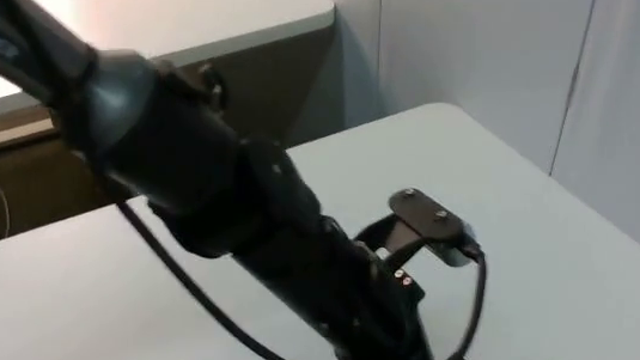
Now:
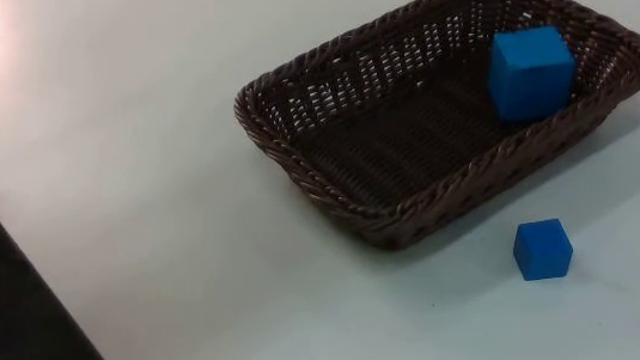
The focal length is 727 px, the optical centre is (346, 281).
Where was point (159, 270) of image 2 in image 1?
out of view
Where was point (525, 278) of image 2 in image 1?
out of view
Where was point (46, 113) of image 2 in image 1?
out of view
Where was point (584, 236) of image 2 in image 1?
out of view
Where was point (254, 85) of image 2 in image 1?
out of view
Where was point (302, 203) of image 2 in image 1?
out of view
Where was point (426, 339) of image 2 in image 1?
out of view
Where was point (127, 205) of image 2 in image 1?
out of view
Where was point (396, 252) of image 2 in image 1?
out of view
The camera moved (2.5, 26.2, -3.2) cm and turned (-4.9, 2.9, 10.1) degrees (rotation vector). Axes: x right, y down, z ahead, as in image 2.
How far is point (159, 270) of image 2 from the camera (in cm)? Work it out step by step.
Same point in image 1: out of view, so can't triangulate
Estimated depth: about 53.8 cm
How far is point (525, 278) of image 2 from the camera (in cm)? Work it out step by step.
Same point in image 1: out of view, so can't triangulate
Estimated depth: about 51.2 cm
